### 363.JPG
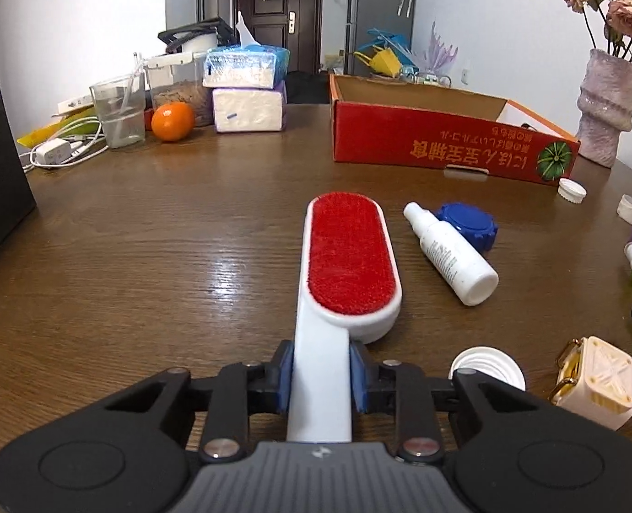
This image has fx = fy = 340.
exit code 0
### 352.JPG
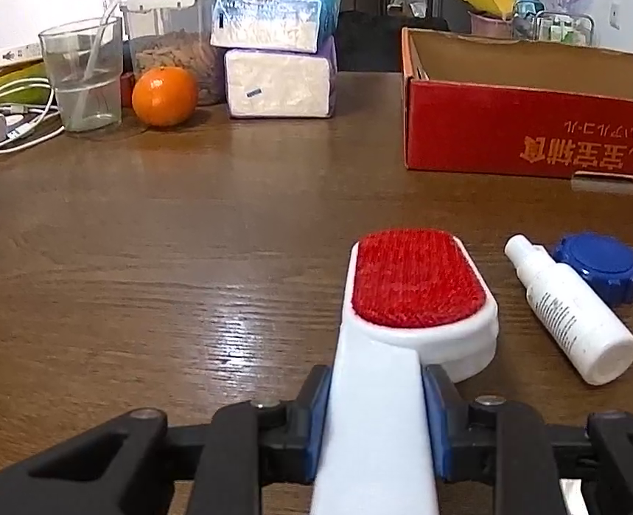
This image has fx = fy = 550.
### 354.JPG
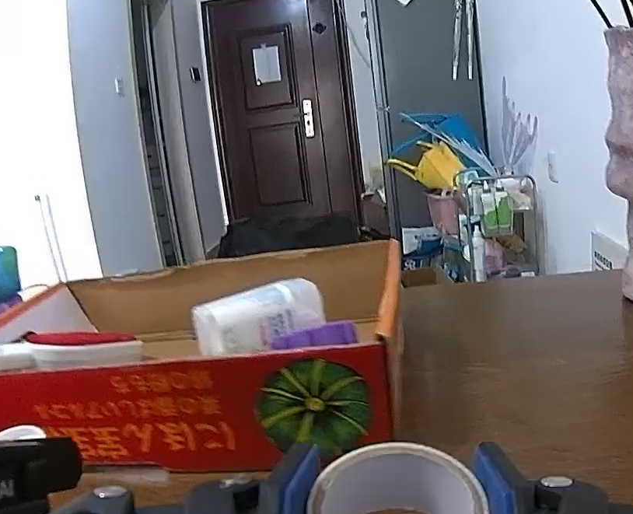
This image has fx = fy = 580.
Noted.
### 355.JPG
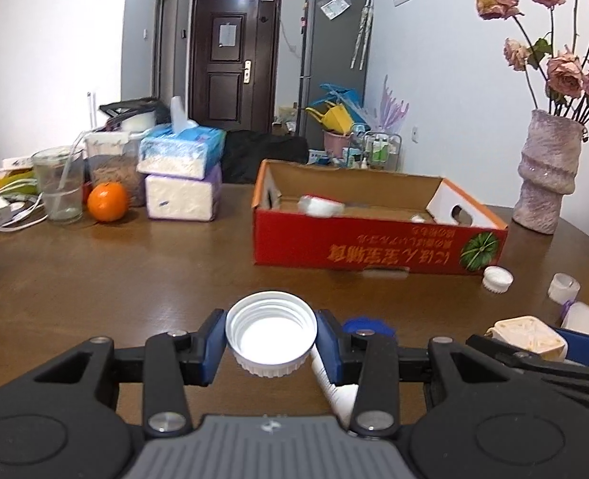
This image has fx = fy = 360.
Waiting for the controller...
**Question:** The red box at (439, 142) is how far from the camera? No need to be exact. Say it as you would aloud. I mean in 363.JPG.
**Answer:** Three hundred fifty-two millimetres.

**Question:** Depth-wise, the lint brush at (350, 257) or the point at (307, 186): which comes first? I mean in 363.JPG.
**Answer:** The lint brush at (350, 257).

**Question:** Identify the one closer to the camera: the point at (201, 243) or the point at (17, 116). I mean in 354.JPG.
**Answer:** The point at (17, 116).

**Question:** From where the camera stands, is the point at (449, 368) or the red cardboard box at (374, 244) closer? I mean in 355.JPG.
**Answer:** The point at (449, 368).

